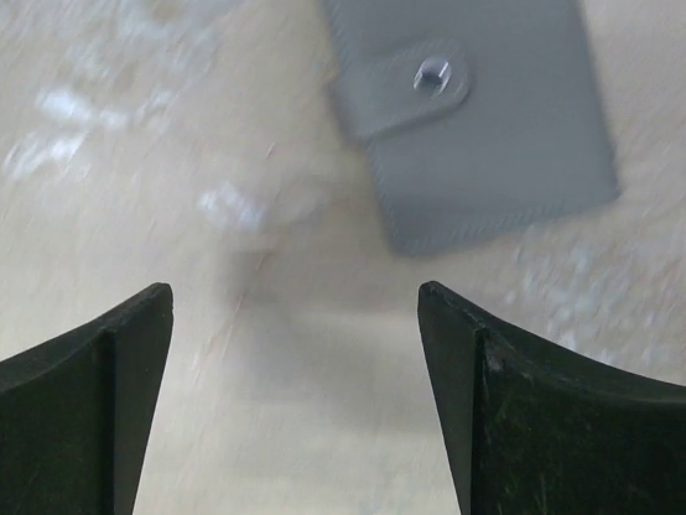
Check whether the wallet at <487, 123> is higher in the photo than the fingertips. Yes.
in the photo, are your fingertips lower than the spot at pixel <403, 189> Yes.
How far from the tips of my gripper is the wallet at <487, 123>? 8.8 centimeters.
